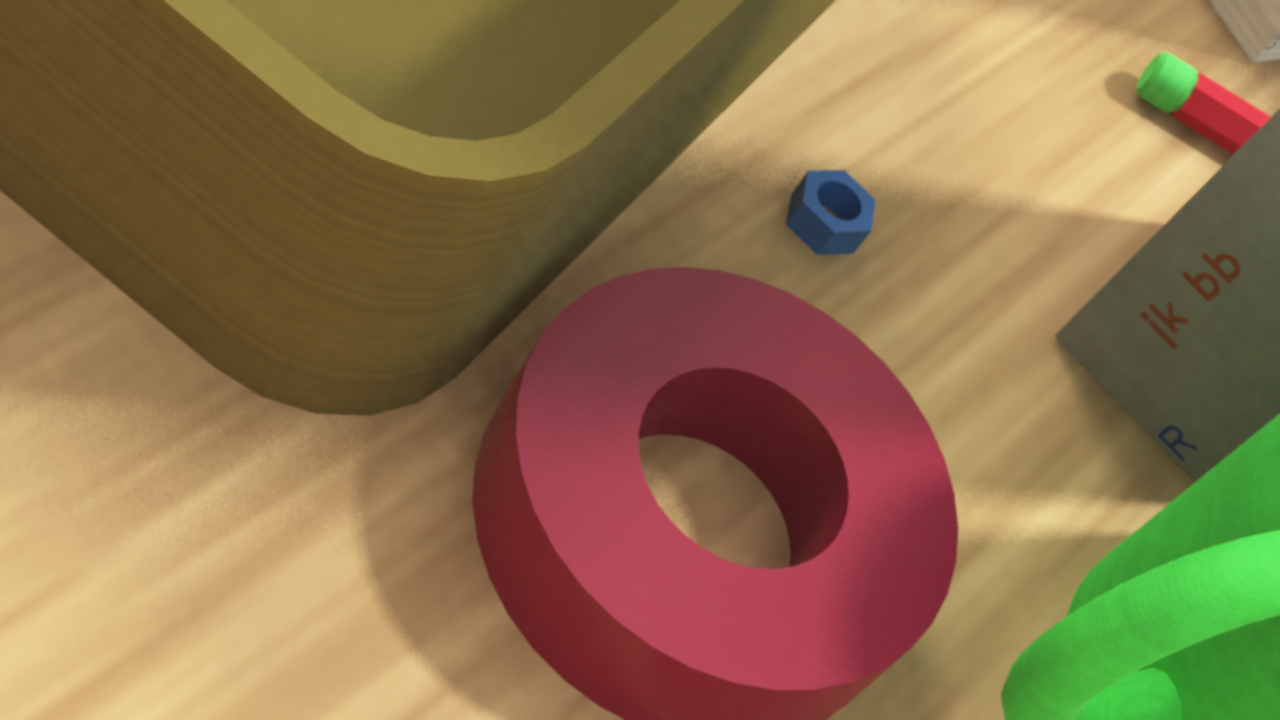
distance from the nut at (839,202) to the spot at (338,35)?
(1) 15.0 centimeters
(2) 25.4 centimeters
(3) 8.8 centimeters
(3)
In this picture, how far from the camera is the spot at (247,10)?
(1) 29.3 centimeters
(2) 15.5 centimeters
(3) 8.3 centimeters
(1)
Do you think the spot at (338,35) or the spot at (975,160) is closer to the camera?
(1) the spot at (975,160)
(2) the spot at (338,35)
(2)
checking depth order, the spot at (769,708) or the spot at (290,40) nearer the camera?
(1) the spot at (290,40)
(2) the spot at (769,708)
(2)
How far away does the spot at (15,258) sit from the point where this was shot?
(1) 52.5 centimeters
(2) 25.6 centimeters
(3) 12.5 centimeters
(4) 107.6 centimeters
(2)
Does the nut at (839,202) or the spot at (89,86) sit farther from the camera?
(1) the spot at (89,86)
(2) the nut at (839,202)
(2)
